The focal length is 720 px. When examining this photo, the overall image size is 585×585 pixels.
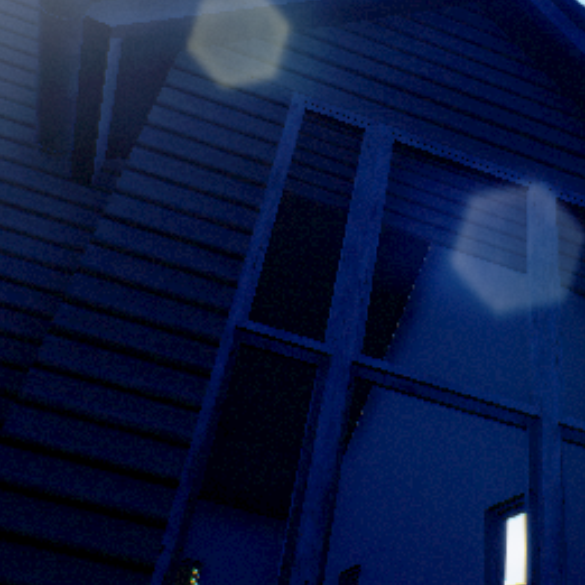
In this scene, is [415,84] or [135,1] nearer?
[135,1]

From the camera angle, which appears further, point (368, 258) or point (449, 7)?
point (449, 7)

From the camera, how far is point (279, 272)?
13.0 metres

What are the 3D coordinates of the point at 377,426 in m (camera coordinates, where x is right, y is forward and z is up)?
(1.51, 12.96, -2.14)

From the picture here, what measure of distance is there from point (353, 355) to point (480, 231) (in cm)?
259

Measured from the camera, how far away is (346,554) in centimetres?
1279

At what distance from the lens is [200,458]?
3637mm

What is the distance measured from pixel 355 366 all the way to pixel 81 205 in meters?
2.40

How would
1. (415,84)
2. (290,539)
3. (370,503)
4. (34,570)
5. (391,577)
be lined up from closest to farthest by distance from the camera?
(34,570), (290,539), (415,84), (391,577), (370,503)

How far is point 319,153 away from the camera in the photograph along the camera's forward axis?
596 cm

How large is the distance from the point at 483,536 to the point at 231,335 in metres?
5.64

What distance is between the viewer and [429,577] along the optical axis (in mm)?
9487

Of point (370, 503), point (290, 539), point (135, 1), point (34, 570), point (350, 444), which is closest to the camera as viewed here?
point (34, 570)

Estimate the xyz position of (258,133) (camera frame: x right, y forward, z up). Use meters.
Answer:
(-0.20, 4.44, 1.01)

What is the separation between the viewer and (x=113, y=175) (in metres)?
5.37

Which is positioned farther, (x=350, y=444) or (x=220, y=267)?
(x=350, y=444)

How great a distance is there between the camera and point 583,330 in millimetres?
7275

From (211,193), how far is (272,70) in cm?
110

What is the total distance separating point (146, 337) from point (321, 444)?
1.00 m

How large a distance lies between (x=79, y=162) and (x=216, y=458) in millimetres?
10082

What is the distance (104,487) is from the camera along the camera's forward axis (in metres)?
3.44

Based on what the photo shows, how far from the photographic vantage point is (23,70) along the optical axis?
18.1 feet

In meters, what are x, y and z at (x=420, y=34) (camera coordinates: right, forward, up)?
(1.00, 5.26, 2.01)
